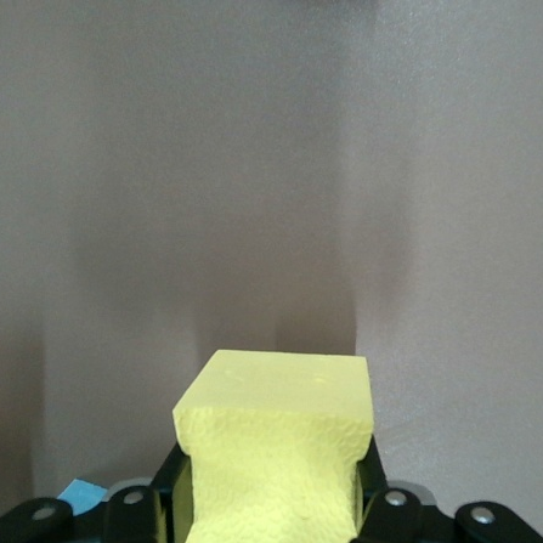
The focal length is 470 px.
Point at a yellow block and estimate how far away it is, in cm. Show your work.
Location: (273, 425)
Edge pixels: (192, 466), (355, 466)
Apparent size = 355 − 192 = 163 px
True size ≈ 4.7 cm
Depth = focal length × true size / apparent size = 470 × 4.7 / 163 = 13.6 cm
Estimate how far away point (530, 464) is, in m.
0.214
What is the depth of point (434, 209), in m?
0.199
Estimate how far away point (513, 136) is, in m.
0.192
